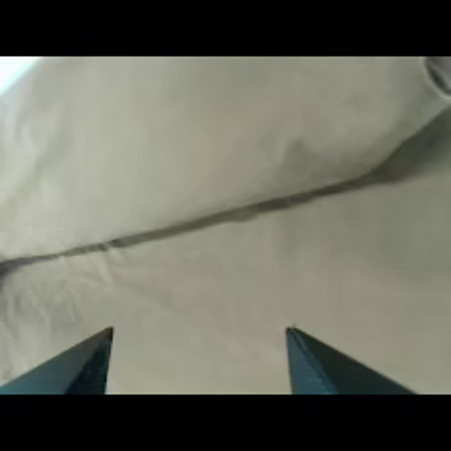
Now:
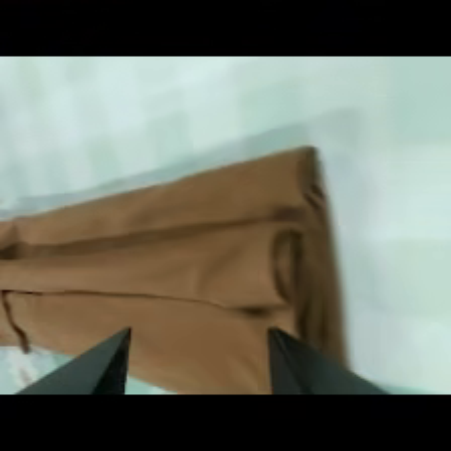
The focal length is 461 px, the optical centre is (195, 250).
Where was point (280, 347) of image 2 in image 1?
on the gripper
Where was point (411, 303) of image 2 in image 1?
out of view
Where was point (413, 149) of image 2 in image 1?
out of view
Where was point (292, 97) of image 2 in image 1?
out of view
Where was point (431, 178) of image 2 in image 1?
out of view
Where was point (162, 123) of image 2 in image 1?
out of view
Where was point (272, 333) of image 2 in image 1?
on the gripper
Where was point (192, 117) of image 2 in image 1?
out of view
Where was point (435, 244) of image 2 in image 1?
out of view
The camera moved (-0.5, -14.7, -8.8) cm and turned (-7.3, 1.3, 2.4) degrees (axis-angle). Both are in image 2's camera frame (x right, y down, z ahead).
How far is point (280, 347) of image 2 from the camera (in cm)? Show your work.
Same point in image 1: it moves with the camera, so can't triangulate
Estimated depth ≈ 17.4 cm
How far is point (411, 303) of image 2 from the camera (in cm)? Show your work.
Same point in image 1: out of view, so can't triangulate
Estimated depth ≈ 21.8 cm
